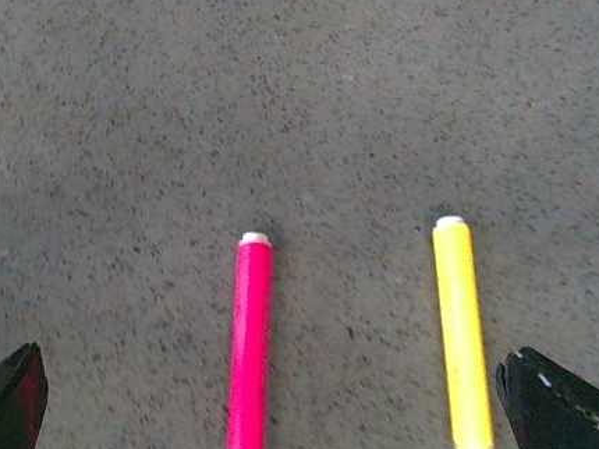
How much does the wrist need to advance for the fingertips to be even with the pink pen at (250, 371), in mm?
~100 mm.
